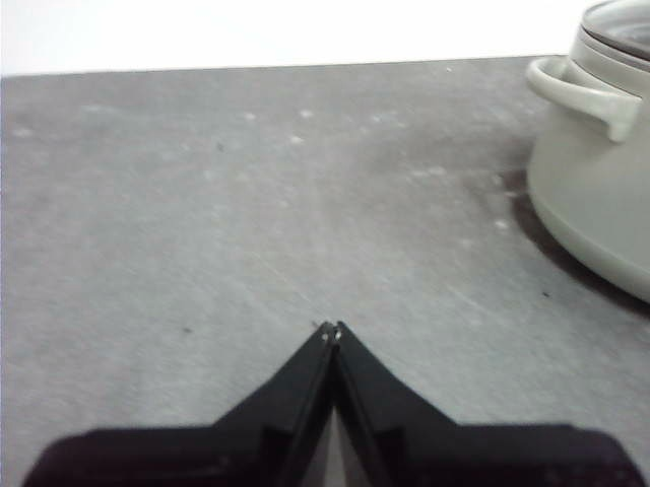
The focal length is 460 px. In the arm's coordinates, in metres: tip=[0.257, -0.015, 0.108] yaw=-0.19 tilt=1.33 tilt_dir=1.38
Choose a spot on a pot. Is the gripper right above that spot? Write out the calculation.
Pot: pixel (590, 161)
Where the gripper would land: below the picture
Offset right in the picture: about 0.144 m
Offset up in the picture: about 0.146 m
Picture right, in the arm's axes = (cos(yaw), sin(yaw)) = (cos(-0.19), sin(-0.19)) = (0.982, -0.189)
Picture up, in the arm's axes = (-sin(yaw), cos(yaw)) = (0.189, 0.982)
Move = offset right * picture right + offset up * picture up = 0.144 * (0.982, -0.189) + 0.146 * (0.189, 0.982) = (0.169, 0.116) m
Goal = tip + move = (0.257, -0.015) + (0.169, 0.116) = (0.426, 0.101) m
Distance to move = sqrt(0.169^2 + 0.116^2) = 0.205 m
Lined up (within 0.02 m)? 0.205 >= 0.02, so no
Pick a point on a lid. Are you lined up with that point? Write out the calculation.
Lid: pixel (620, 22)
Where the gripper would land: below the picture
Offset right in the picture: about 0.192 m
Offset up in the picture: about 0.246 m
Picture right, in the arm's axes = (cos(yaw), sin(yaw)) = (cos(-0.19), sin(-0.19)) = (0.982, -0.189)
Picture up, in the arm's axes = (-sin(yaw), cos(yaw)) = (0.189, 0.982)
Move = offset right * picture right + offset up * picture up = 0.192 * (0.982, -0.189) + 0.246 * (0.189, 0.982) = (0.235, 0.205) m
Goal = tip + move = (0.257, -0.015) + (0.235, 0.205) = (0.492, 0.190) m
Distance to move = sqrt(0.235^2 + 0.205^2) = 0.312 m
Lined up (within 0.02 m)? 0.312 >= 0.02, so no
